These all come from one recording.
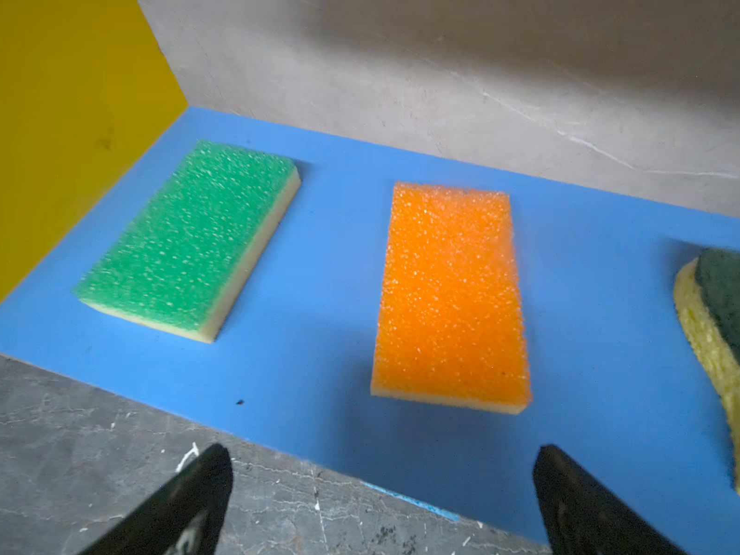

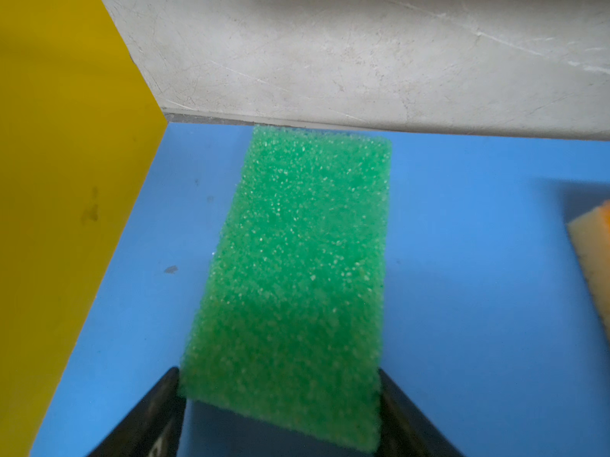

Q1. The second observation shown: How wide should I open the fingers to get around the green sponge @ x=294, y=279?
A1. Around 68 millimetres across.

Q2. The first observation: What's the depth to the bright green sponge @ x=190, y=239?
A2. Its depth is about 170 millimetres.

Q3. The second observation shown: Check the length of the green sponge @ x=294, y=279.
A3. My estimate is 118 millimetres.

